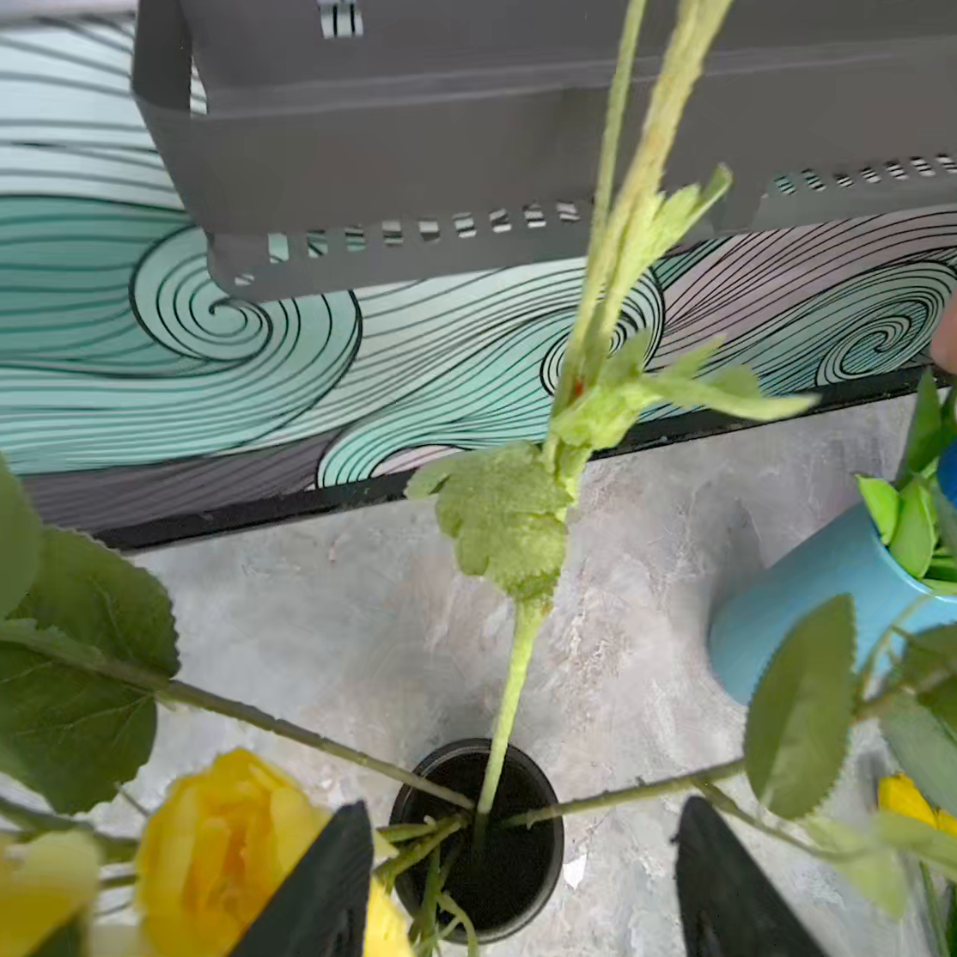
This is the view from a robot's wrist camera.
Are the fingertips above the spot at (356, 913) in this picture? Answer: Yes.
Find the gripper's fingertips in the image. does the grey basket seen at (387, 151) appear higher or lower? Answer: Higher.
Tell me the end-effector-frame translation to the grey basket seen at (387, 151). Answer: 1.6 inches left, 3.7 inches up and 5.2 inches forward.
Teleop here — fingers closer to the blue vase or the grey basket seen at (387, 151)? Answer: The grey basket.
